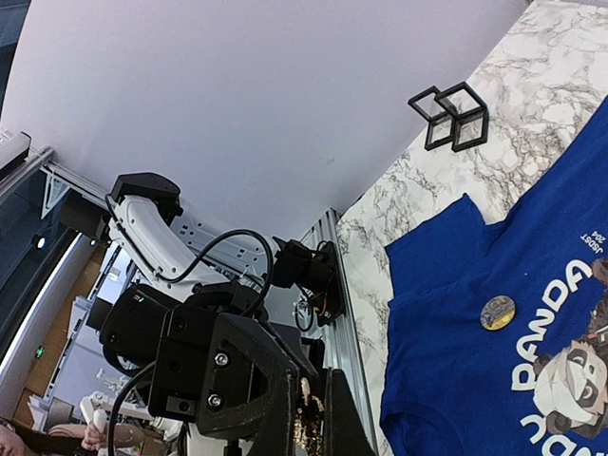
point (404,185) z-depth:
59.7 centimeters
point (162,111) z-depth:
65.3 centimeters
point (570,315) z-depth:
23.1 centimeters
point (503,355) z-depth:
27.4 centimeters
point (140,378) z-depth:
20.4 centimeters
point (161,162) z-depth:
73.2 centimeters
